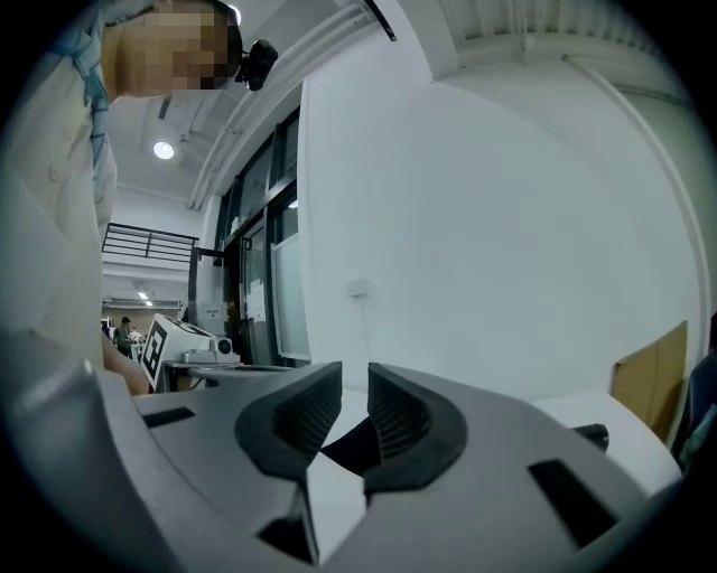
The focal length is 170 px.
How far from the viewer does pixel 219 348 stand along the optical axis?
16.3 cm

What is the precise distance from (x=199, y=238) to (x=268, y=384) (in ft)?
19.446

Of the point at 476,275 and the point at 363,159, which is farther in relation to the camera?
the point at 363,159

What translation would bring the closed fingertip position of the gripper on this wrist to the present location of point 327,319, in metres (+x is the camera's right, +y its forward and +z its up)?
(-0.140, 0.816, -0.164)

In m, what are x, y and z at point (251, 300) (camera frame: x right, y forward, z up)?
(-1.452, 2.181, -0.283)

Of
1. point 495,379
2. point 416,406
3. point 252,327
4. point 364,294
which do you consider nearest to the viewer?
point 416,406

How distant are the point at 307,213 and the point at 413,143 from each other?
0.768 m

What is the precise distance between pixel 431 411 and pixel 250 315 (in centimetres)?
264.1

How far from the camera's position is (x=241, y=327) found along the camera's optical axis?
2.241m

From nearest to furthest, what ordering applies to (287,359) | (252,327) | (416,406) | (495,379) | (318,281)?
(416,406)
(495,379)
(318,281)
(287,359)
(252,327)

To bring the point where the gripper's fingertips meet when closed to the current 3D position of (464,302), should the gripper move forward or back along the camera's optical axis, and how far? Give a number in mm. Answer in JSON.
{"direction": "forward", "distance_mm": 458}

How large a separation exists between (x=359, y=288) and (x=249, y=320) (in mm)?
2138

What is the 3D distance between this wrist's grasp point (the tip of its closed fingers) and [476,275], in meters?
0.639

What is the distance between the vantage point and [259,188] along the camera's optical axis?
2530 millimetres

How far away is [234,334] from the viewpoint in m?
2.472

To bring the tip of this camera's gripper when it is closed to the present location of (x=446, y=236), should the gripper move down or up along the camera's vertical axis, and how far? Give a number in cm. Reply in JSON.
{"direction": "up", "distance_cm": 22.8}

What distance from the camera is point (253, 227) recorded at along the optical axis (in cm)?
233.4

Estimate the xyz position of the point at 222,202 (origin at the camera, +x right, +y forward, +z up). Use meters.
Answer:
(-3.855, 3.962, 2.304)

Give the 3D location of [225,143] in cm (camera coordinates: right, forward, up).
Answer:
(-301.6, 273.4, 322.0)

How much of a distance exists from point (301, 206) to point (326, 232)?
1.142 ft

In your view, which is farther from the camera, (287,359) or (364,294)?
(287,359)

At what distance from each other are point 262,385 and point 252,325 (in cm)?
253.6

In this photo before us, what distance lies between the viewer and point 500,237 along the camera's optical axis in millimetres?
502

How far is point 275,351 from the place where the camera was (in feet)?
5.607

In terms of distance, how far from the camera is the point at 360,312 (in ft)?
2.667

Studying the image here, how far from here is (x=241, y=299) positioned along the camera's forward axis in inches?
88.66

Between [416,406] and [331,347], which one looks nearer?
[416,406]
